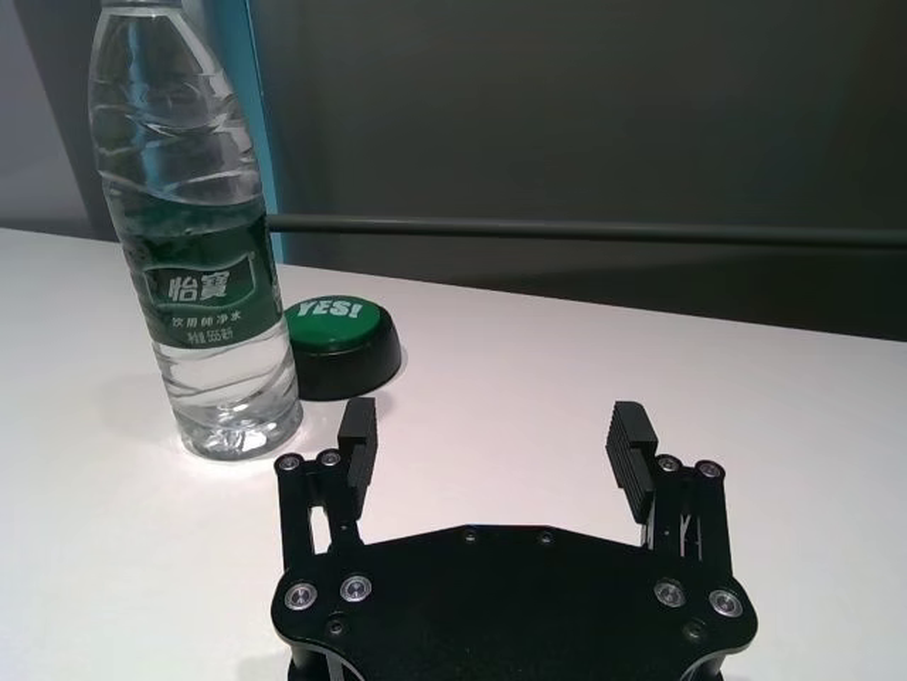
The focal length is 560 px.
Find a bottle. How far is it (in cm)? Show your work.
Position in the image: (177, 166)
Edge pixels: (122, 242), (262, 207)
Size in the image = √((262 - 122)² + (242 - 207)²) = 144 px
Real size ≈ 5.8 cm
Distance from the camera = focal length × real size / size in the image = 560 × 5.8 / 144 = 22.6 cm
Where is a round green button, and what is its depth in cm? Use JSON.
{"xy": [329, 322], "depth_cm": 33.6}
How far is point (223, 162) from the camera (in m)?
0.222
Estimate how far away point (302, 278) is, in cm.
48.7
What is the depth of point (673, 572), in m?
0.106
